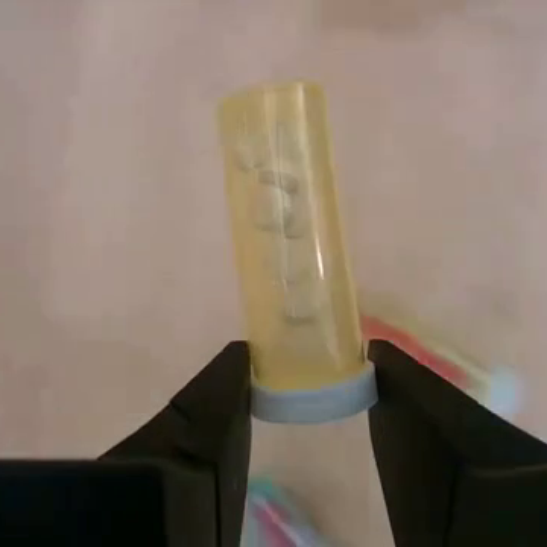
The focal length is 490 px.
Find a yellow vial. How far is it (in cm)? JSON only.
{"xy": [287, 252], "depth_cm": 9.8}
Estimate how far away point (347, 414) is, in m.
0.09
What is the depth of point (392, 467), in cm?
8.0
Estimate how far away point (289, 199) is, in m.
0.10
